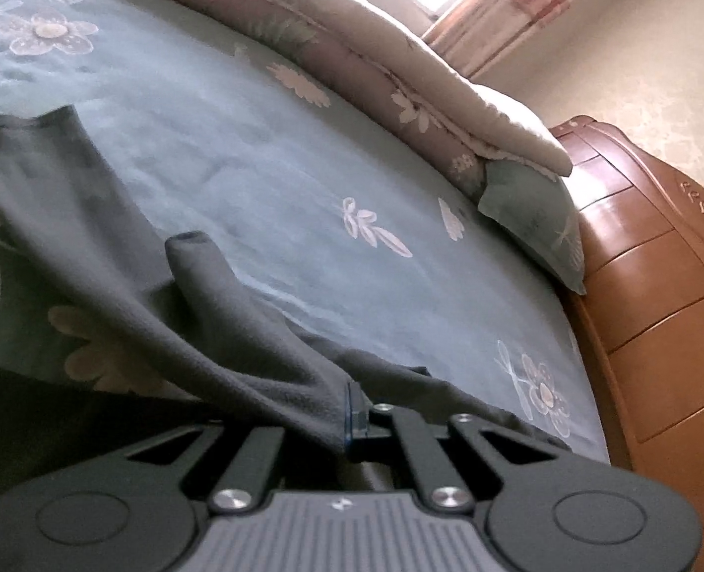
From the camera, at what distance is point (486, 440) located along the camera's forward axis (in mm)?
79

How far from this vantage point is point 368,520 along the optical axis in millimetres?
54

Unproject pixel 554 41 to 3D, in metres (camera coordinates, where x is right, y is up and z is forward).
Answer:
(1.315, 1.597, 1.739)

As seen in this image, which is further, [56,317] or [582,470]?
[56,317]

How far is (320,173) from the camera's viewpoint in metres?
0.469

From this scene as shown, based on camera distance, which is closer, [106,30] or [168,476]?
[168,476]

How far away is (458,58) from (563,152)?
1424 mm

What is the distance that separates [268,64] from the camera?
2.020 ft

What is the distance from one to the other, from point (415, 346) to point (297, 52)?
0.690 metres

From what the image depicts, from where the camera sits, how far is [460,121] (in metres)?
0.838

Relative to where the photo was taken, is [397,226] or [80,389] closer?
[80,389]

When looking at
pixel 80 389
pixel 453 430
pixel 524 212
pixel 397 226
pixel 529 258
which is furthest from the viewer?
pixel 529 258

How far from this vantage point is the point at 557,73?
5.672 feet

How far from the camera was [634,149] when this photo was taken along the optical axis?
3.433 feet

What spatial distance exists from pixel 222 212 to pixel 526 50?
7.910 ft

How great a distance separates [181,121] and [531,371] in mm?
607

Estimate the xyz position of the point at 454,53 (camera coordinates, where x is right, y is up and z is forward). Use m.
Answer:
(0.624, 1.406, 1.860)

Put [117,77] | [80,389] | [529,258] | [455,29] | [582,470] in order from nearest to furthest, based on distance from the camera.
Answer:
1. [582,470]
2. [80,389]
3. [117,77]
4. [529,258]
5. [455,29]

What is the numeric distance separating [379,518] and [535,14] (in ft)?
8.477

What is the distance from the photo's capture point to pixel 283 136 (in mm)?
467

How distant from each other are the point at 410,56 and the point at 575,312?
2.596ft

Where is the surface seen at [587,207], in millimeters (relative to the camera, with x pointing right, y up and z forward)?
(804, 279, 1065)

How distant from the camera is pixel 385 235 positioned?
1.559 feet
